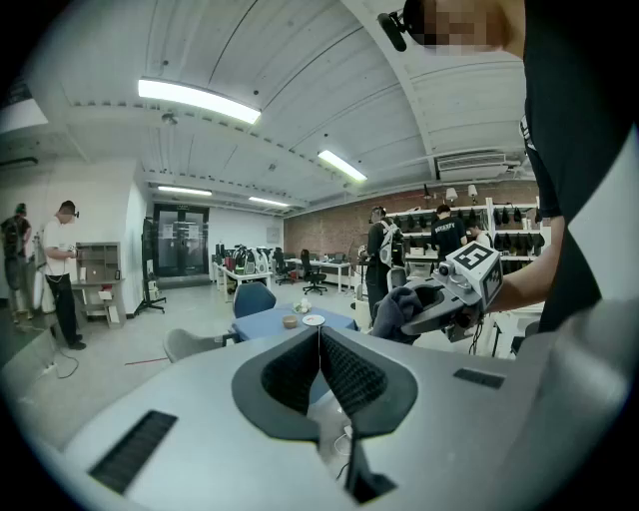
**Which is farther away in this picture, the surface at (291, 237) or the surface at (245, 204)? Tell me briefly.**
My answer is the surface at (291, 237).

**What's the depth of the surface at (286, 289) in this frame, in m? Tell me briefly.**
4.36m, roughly.

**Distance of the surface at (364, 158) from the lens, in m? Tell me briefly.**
The camera is 2.73m from the surface at (364, 158).

